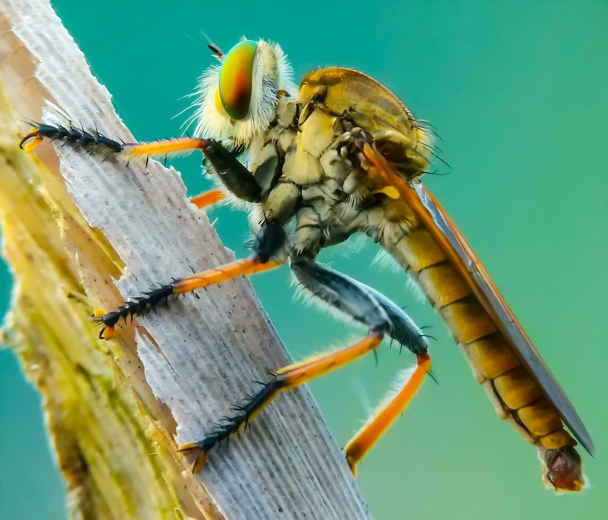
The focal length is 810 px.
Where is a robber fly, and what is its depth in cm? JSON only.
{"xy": [332, 200], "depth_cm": 3.2}
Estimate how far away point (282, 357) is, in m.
0.027
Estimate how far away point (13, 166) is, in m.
0.026
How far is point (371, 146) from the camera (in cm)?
3.0
